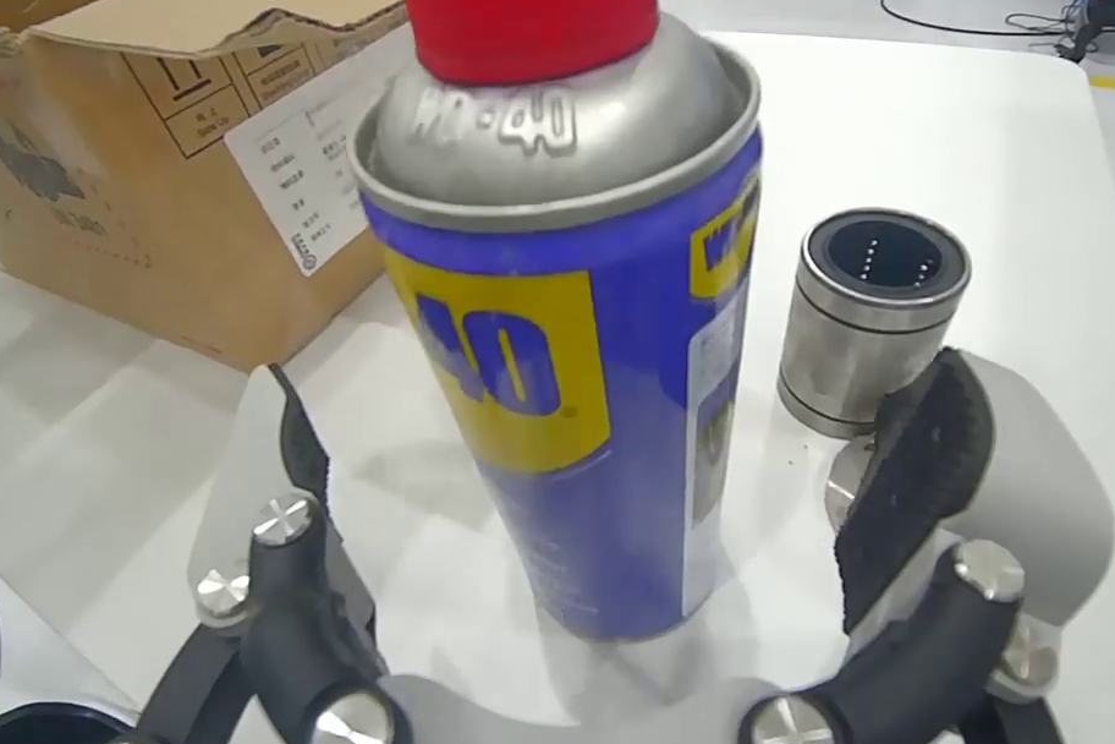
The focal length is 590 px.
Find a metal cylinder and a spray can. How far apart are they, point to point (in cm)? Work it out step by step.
Metal cylinder: pixel (869, 316), depth ≈ 17.8 cm
Spray can: pixel (571, 328), depth ≈ 8.3 cm
Offset in the image plane ≈ 8.8 cm
Depth offset = 17.8 − 8.3 = 9.5 cm
Distance = √(offset in the image plane² + depth offset²) = √(8.8² + 9.5²) = 12.9 cm
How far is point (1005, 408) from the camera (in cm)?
8.1
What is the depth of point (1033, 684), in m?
0.070
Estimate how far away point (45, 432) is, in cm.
27.3
